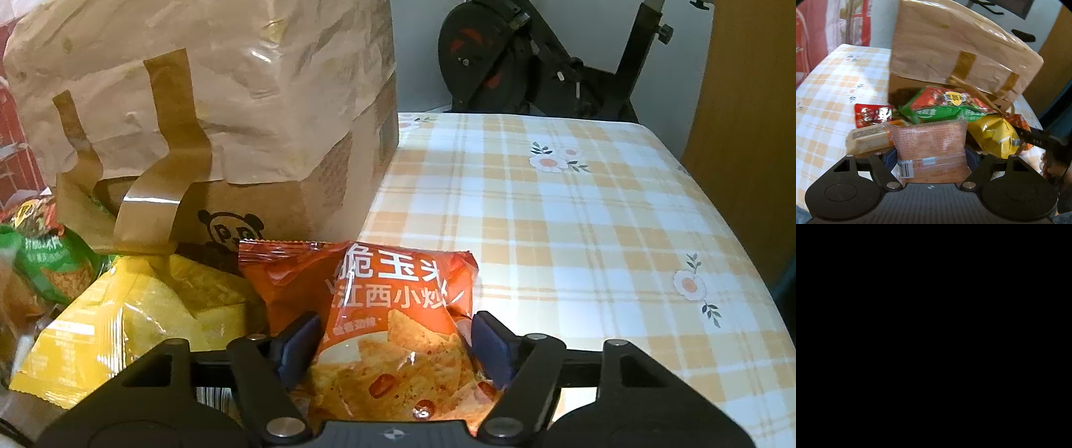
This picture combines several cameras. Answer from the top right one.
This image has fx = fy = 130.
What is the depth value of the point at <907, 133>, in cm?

12.2 cm

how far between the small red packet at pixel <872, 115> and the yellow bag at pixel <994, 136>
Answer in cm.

22.4 cm

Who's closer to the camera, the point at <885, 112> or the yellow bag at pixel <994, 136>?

the yellow bag at pixel <994, 136>

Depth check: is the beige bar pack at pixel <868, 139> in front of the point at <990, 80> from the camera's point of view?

yes

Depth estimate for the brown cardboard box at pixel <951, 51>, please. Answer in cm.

17.5 cm

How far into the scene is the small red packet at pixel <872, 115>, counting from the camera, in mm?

230 mm

